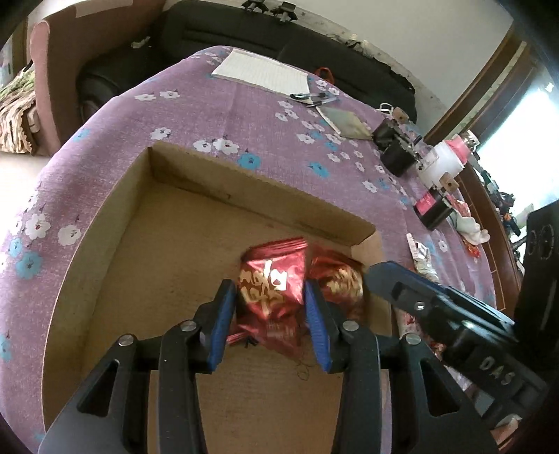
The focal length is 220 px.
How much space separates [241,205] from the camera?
17.0 centimetres

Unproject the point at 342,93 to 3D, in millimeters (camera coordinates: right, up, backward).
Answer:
(182, 336, -434)

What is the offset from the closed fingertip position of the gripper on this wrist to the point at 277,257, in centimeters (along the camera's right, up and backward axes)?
(0.6, 1.7, -0.4)

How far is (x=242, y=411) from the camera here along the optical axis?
3.93 inches

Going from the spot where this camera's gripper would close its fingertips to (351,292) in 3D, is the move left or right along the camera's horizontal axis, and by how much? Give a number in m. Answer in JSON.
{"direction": "right", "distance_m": 0.061}

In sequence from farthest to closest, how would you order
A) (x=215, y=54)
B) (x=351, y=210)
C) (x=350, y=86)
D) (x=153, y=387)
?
(x=350, y=86), (x=215, y=54), (x=351, y=210), (x=153, y=387)

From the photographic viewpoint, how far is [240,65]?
33.7cm

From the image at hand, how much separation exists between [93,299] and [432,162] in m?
0.567

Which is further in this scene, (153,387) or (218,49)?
(218,49)

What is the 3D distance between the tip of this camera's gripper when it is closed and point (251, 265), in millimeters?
16

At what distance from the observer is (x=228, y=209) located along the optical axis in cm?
16.9

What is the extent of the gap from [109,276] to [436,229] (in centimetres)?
45.0

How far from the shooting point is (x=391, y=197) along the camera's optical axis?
283 millimetres

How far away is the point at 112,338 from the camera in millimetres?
93

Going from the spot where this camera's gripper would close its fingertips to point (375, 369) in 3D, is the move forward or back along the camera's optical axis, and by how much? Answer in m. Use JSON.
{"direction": "back", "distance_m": 0.079}

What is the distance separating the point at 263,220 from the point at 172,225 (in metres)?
0.072

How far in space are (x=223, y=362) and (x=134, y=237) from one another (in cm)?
10.3

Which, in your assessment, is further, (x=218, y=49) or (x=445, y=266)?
(x=218, y=49)

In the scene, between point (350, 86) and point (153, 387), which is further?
point (350, 86)

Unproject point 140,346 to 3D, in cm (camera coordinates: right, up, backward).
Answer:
(-5.3, -4.8, -6.7)

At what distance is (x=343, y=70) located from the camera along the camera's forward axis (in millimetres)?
1011

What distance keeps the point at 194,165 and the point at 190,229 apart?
0.153 ft

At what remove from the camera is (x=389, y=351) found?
64 mm

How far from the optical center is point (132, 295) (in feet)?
0.368

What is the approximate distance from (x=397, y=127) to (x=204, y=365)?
0.456 m

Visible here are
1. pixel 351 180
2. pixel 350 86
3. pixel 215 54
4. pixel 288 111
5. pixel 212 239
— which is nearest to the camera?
pixel 212 239

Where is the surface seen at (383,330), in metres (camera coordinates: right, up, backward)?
(0.090, -0.079, -0.138)
